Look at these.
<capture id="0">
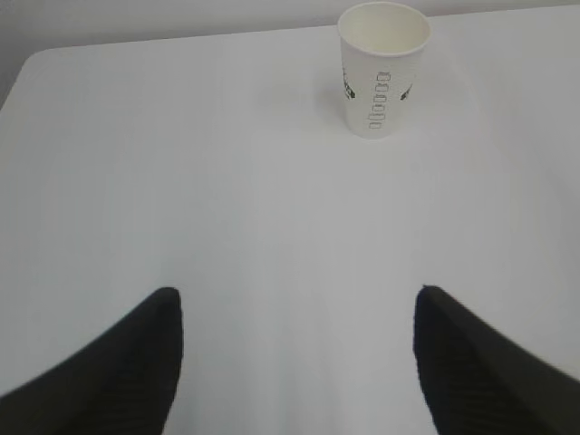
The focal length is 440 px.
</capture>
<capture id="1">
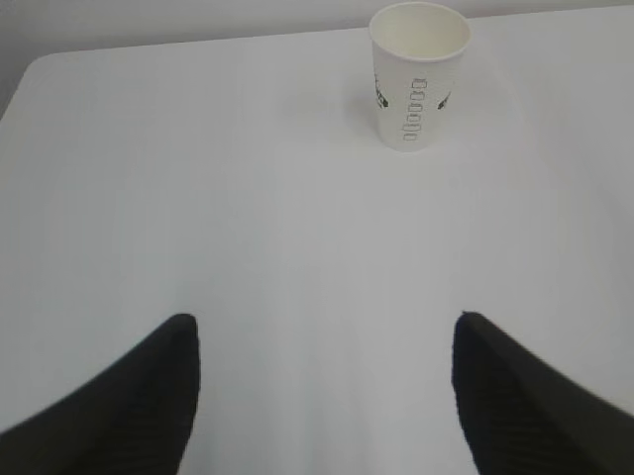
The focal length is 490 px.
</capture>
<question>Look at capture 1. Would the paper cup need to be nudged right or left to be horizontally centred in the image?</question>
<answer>Left.</answer>
